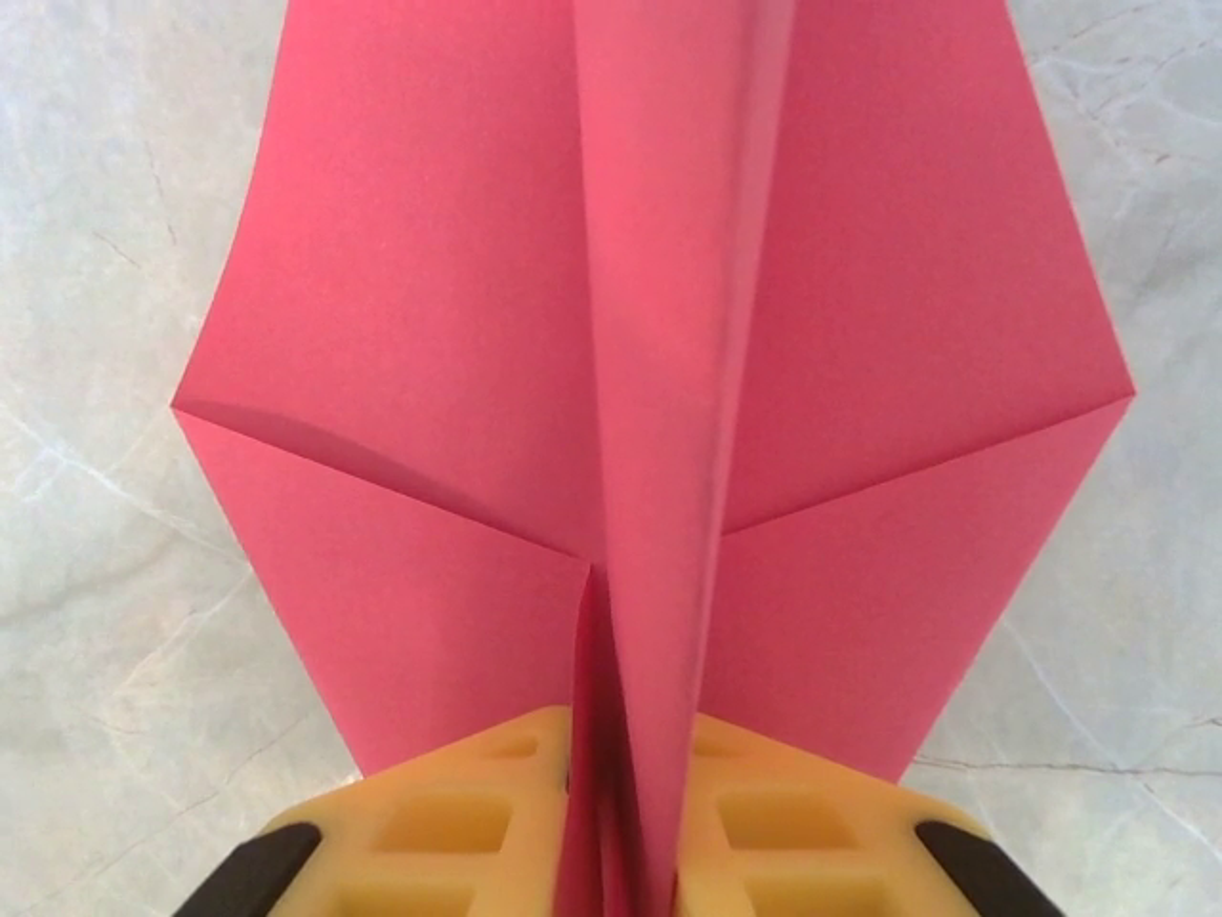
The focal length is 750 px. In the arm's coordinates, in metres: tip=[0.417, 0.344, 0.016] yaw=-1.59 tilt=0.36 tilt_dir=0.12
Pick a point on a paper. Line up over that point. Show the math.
Paper: pixel (468, 428)
Going straight down, the gripper lands at: (614, 744)
Error right in the picture ≈ -0.016 m
Error up in the picture ≈ 0.040 m
Picture right, in the arm's axes = (cos(yaw), sin(yaw)) = (cos(-1.59), sin(-1.59)) = (-0.019, -1.000)
Picture up, in the arm's axes = (-sin(yaw), cos(yaw)) = (1.000, -0.019)
Move = error right × picture right + error up × picture up = -0.016 × (-0.019, -1.000) + 0.040 × (1.000, -0.019) = (0.040, 0.015) m
Target = tip + move = (0.417, 0.344) + (0.040, 0.015) = (0.457, 0.359) m
Length of the move = √(0.040² + 0.015²) = 0.043 m
Lined up to begin with (within 0.02 m)? 0.043 ≥ 0.02, so no
